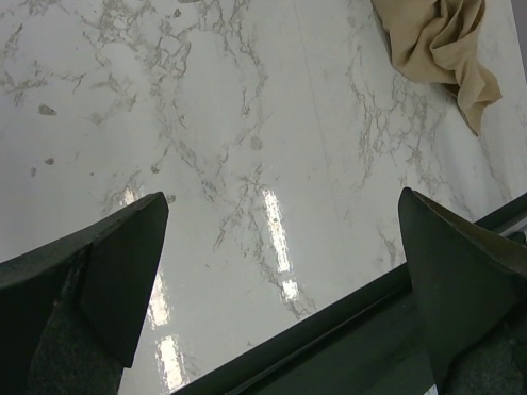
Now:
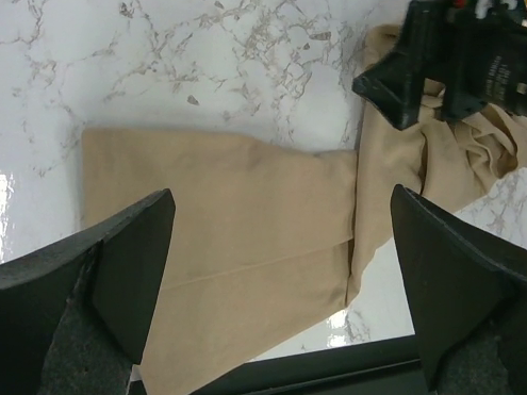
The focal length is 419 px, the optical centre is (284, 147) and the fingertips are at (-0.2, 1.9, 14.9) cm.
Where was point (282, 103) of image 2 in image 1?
[163, 87]
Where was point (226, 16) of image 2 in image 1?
out of view
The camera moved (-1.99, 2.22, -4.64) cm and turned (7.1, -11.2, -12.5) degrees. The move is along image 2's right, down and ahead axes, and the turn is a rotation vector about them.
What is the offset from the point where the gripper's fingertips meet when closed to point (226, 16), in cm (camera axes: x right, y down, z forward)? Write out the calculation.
In image 1: out of view, so can't triangulate
Estimated depth ≈ 36.7 cm
Right of the camera = (x - centre x) · depth / focal length = (226 - 284) · 36.7 / 419 = -5.1 cm
Down from the camera = (y - centre y) · depth / focal length = (16 - 147) · 36.7 / 419 = -11.5 cm
From the fingertips = (right, down, depth) - fingertips = (-5.1, -11.5, 36.7) - (-0.2, 1.9, 14.9) = (-4.9, -13.4, 21.8) cm
Would the fingertips close on that exact spot? no
